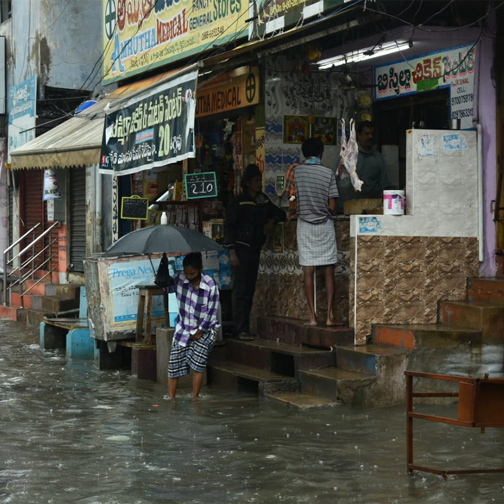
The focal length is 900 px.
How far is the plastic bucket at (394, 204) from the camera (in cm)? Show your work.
Endpoints: (394, 189), (394, 215)
Physical size ≈ 27.3 cm
Size in pixels = 215 - 189 = 26 px
Distance = focal length · physical size / size in pixels = 900 · 27.3 / 26 = 945.0 cm
